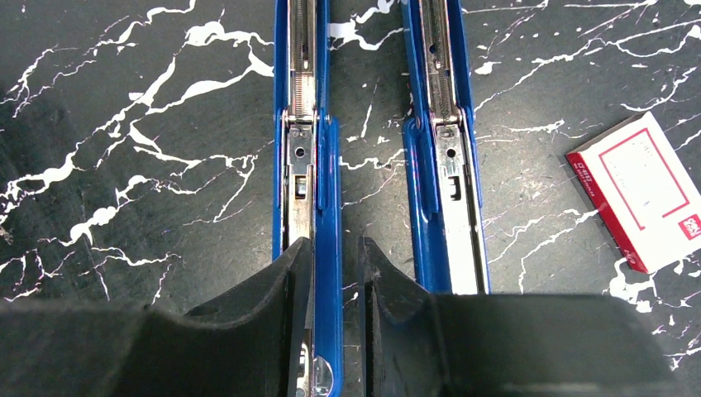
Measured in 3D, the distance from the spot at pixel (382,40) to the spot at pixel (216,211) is 12.4 cm.
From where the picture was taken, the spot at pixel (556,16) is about 18.1 cm away.
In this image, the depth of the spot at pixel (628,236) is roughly 17.1 cm.
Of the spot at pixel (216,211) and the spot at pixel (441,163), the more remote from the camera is the spot at pixel (216,211).
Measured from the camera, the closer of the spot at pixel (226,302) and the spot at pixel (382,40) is the spot at pixel (226,302).
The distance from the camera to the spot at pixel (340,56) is 18.5 cm.
